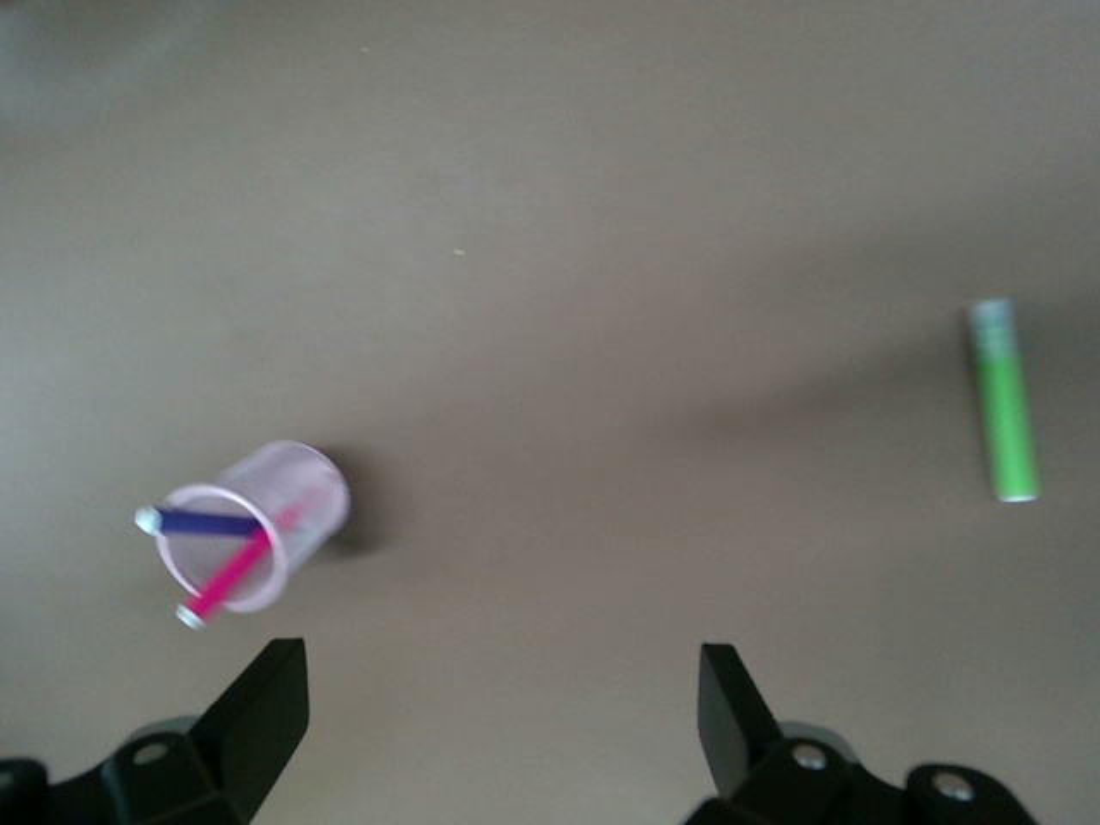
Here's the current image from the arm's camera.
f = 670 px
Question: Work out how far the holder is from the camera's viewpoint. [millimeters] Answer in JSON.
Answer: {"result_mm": 443}

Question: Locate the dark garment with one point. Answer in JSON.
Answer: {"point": null}

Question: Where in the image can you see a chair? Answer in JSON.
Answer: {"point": null}

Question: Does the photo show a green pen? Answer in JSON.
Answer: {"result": true}

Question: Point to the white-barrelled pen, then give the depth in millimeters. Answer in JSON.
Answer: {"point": null, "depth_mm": null}

